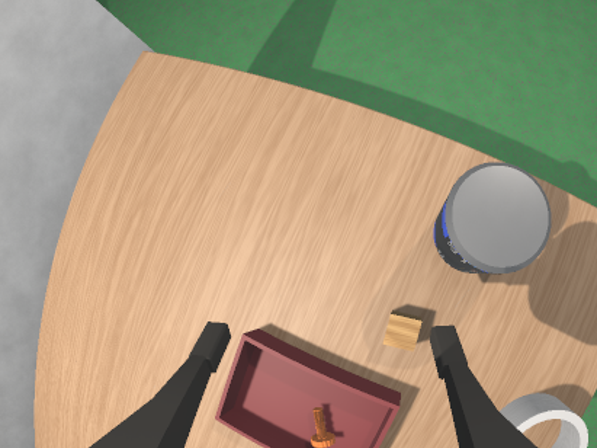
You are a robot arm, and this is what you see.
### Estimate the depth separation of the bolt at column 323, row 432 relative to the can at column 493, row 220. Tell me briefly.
About 10.3 centimetres.

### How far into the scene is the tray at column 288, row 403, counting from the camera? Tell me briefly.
Looks like 31.6 centimetres.

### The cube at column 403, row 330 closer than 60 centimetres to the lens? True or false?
true

